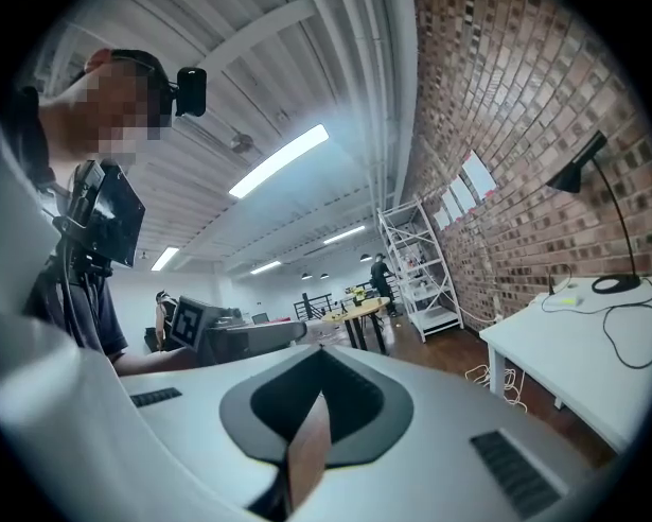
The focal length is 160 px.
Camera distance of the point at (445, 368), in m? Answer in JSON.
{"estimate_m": 1.14}

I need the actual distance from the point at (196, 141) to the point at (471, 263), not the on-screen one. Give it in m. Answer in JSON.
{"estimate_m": 3.12}

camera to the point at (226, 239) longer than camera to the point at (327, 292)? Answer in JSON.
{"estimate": false}

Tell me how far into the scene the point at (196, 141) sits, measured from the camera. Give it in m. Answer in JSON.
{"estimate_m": 1.21}

